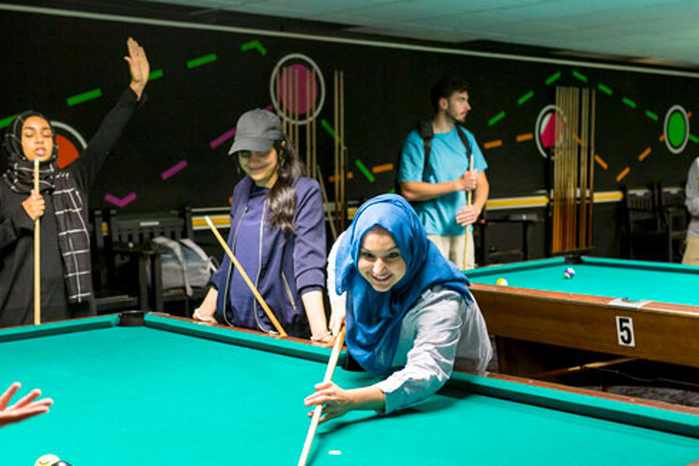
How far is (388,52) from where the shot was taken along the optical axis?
7307 mm

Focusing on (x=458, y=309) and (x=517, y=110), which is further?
(x=517, y=110)

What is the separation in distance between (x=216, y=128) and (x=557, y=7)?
7.98 ft

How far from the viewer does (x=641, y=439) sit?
68.7 inches

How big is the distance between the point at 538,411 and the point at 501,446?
0.28 m

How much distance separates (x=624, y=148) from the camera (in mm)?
9522

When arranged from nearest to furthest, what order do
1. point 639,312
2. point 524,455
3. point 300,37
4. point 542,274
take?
point 524,455 → point 639,312 → point 542,274 → point 300,37

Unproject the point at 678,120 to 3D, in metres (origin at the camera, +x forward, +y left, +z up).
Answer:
(10.08, -3.71, 1.27)

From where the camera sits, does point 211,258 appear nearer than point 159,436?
No

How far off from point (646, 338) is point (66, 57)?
12.9 ft

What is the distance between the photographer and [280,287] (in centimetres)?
327

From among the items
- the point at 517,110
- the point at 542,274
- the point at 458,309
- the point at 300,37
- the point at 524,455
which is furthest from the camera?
the point at 517,110

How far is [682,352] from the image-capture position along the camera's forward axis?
3.17m

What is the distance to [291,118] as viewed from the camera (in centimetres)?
669

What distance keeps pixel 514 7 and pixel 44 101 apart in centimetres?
293

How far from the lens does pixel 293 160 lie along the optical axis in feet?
11.0

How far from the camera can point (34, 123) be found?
410cm

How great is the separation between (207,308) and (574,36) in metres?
4.62

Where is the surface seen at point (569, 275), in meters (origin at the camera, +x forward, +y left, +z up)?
(4.47, -1.10, -0.21)

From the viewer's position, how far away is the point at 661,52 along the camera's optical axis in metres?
8.12

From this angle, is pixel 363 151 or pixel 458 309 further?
pixel 363 151

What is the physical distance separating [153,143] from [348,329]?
3.98m

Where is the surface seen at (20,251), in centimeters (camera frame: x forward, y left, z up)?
(406, 146, -8)
